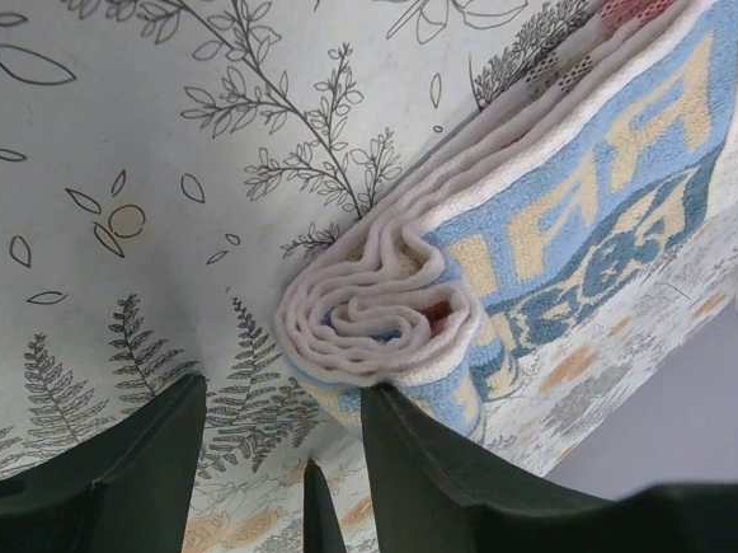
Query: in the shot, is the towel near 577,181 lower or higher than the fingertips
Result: Higher.
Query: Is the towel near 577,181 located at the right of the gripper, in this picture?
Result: Yes.
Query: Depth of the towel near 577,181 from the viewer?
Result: 15.0 centimeters.
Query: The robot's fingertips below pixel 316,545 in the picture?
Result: No.
